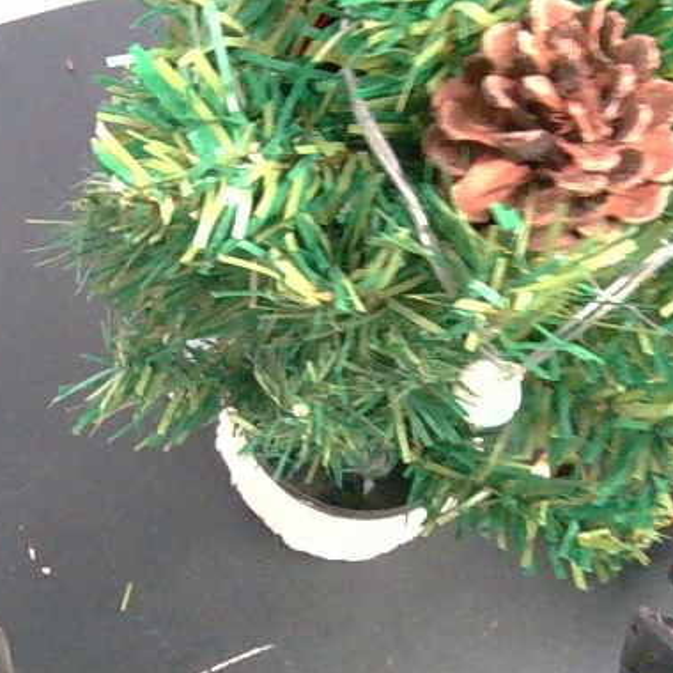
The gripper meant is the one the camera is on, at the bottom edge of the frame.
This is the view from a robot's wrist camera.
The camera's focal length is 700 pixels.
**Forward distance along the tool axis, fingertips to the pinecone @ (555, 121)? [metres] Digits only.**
0.049

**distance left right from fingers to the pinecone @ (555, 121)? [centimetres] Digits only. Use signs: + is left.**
-3.7

